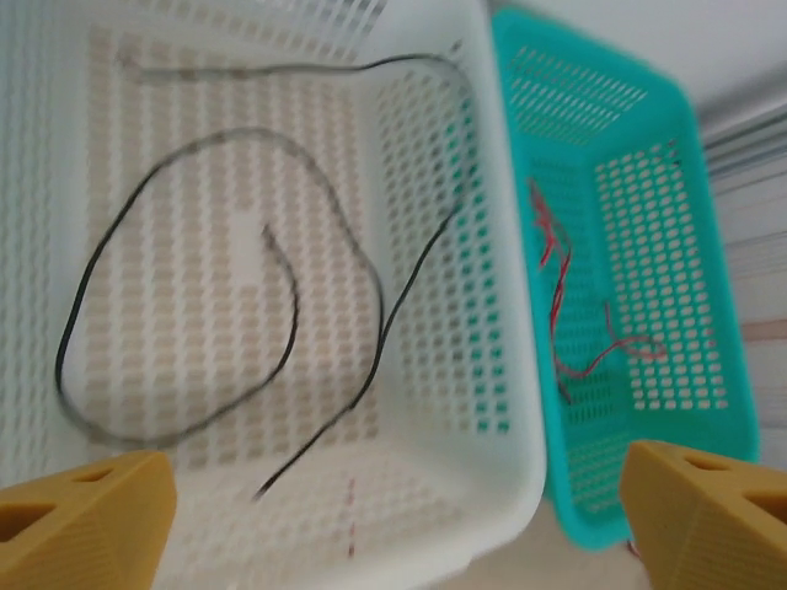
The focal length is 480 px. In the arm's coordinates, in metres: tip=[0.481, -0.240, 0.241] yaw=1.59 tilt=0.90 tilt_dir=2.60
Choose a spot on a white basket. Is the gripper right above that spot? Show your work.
White basket: pixel (424, 479)
Where the gripper would land: (181, 438)
Error right in the picture: about 0.128 m
Error up in the picture: about -0.023 m
Picture right, in the arm's axes = (cos(yaw), sin(yaw)) = (cos(1.59), sin(1.59)) = (-0.019, 1.000)
Picture up, in the arm's axes = (-sin(yaw), cos(yaw)) = (-1.000, -0.019)
Move = error right * picture right + error up * picture up = 0.128 * (-0.019, 1.000) + (-0.023) * (-1.000, -0.019) = (0.021, 0.128) m
Goal = tip + move = (0.481, -0.240) + (0.021, 0.128) = (0.502, -0.112) m
Length of the move = sqrt(0.021^2 + 0.128^2) = 0.130 m
Lined up (within 0.02 m)? 0.130 >= 0.02, so no
